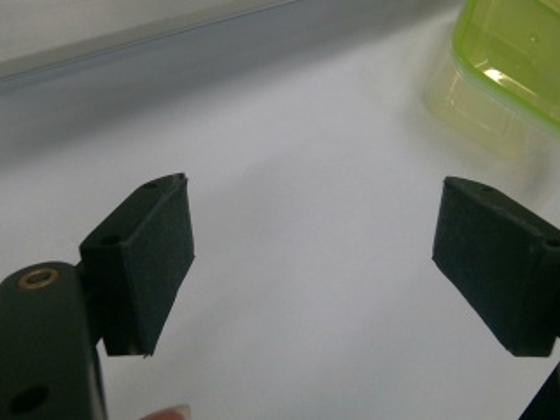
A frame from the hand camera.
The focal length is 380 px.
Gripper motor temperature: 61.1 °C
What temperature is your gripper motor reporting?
My gripper motor is reporting 61.1 °C.
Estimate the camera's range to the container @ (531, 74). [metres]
Approx. 0.235 m.
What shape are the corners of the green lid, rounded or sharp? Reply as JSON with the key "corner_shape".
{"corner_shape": "rounded"}
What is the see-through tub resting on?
A pale, plain surface
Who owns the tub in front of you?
Can't tell from the photo
